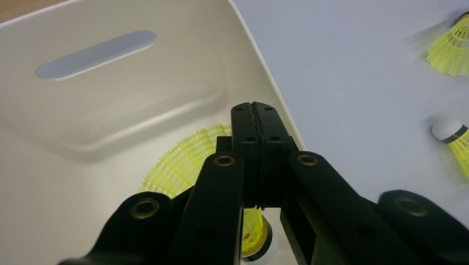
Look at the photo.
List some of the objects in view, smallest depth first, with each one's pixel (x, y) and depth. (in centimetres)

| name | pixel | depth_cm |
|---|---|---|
| white plastic bin | [73, 149] | 24.2 |
| yellow shuttlecock | [451, 131] | 26.1 |

